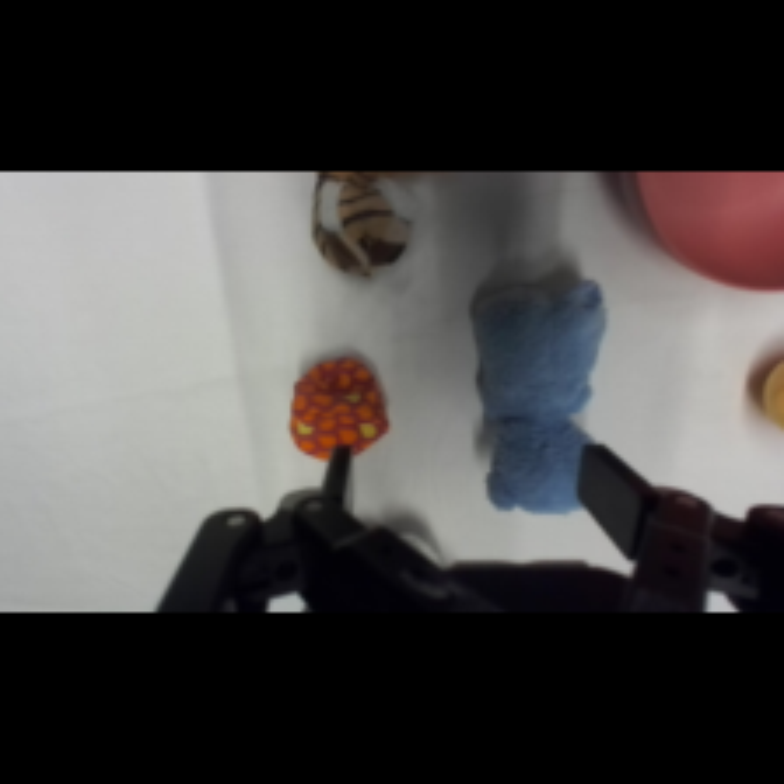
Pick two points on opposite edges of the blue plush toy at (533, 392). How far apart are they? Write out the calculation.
Physical size ≈ 6.7 cm
Edge pixels: (481, 392), (589, 392)
Size in pixels = 589 - 481 = 108 px
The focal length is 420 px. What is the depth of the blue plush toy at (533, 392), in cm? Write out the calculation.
Distance from the camera = focal length · physical size / size in pixels = 420 · 6.7 / 108 = 26.1 cm
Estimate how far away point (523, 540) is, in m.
0.36
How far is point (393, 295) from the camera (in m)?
0.30
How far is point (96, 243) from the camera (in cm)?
29.1
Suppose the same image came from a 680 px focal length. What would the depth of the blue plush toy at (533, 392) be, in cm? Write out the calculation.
Distance from the camera = focal length · physical size / size in pixels = 680 · 6.7 / 108 = 42.2 cm
